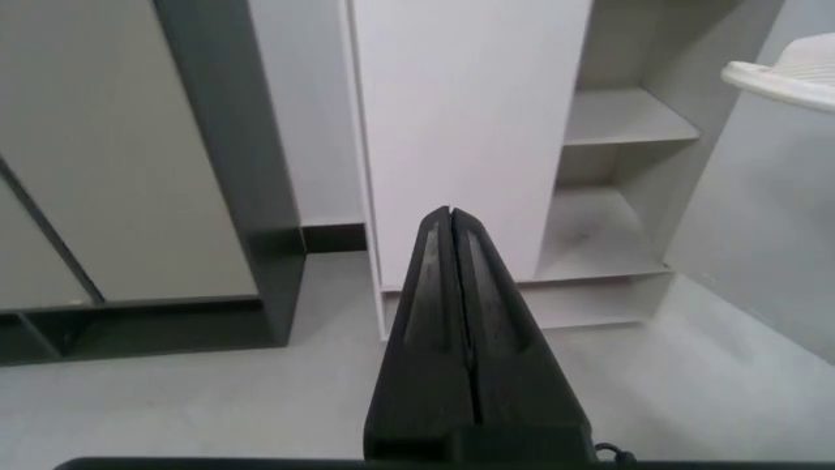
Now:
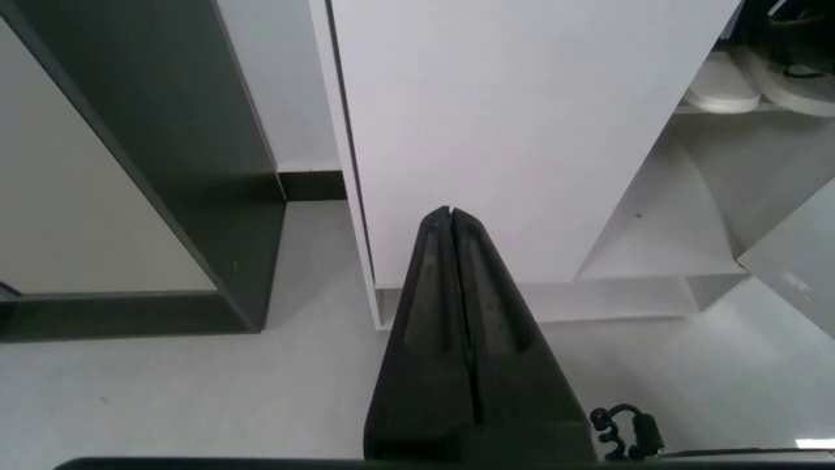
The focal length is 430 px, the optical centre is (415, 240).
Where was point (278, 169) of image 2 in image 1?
[302, 223]
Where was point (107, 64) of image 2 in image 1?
[216, 115]
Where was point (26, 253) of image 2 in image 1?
[124, 259]
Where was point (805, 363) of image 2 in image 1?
[745, 353]
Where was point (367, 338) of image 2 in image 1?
[371, 350]
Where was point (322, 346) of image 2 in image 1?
[337, 357]
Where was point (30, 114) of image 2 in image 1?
[171, 139]
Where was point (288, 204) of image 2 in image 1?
[308, 255]
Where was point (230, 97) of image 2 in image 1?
[273, 160]
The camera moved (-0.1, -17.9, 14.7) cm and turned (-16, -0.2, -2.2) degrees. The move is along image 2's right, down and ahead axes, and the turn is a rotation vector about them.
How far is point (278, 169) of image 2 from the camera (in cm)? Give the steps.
In image 1: (302, 223)
Lens distortion: small
Without the rotation = (302, 223) rotated by (16, 0.2, 2.2) degrees = (301, 94)
Shift in y = 94 - 169 = -75 px
Pixels from centre = 94 - 240 = -146 px
Depth = (focal length · move down - pixels from centre · move ahead) / shift = (430 · (-17.9) - (-146) · 14.7) / (-75) = (-7697 - (-2146.2)) / (-75) = -5550.8 / (-75) = 74.0 cm
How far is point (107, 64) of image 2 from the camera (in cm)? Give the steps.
In image 1: (216, 115)
Lens distortion: small
Without the rotation = (216, 115) rotated by (16, 0.2, 2.2) degrees = (199, -40)
Shift in y = -40 - 64 = -104 px
Pixels from centre = -40 - 240 = -280 px
Depth = (focal length · move down - pixels from centre · move ahead) / shift = (430 · (-17.9) - (-280) · 14.7) / (-104) = (-7697 - (-4116)) / (-104) = -3581 / (-104) = 34.4 cm
